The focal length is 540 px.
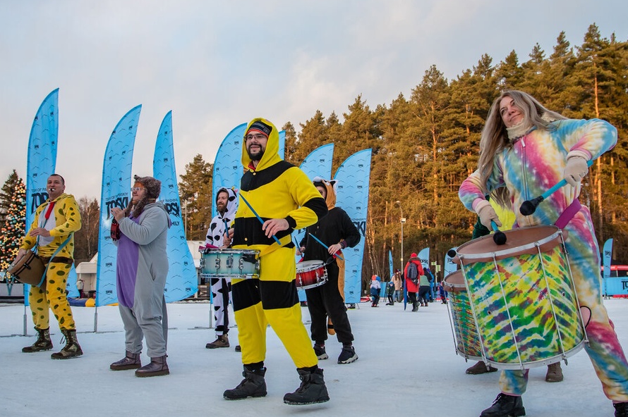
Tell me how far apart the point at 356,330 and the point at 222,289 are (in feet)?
11.0

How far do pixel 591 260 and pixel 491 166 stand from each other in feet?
2.60

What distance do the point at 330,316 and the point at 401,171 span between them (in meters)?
43.9

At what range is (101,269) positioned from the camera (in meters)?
9.30

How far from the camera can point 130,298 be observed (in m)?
4.95

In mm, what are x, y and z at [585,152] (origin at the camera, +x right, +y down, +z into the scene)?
(1381, -287, 2838)

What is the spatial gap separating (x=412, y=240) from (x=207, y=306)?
27.6 m

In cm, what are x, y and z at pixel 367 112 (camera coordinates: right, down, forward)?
(538, -967, 5472)

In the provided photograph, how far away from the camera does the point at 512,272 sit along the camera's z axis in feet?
9.36

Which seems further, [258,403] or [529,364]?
[258,403]

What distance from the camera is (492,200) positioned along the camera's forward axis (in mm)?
3544

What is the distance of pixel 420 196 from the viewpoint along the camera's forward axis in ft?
156

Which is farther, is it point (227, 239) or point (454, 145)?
point (454, 145)

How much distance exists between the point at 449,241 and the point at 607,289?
53.1 feet

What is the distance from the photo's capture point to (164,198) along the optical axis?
10.8 m

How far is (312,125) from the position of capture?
2173 inches

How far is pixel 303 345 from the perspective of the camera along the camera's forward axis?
3558 mm

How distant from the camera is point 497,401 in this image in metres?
3.11

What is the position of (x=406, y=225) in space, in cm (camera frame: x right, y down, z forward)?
(811, 152, 4859)

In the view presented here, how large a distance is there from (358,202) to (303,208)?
377 inches

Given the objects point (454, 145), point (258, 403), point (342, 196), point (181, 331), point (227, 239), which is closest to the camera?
point (258, 403)

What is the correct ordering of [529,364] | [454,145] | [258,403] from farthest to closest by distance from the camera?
[454,145] > [258,403] > [529,364]

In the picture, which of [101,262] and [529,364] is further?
[101,262]
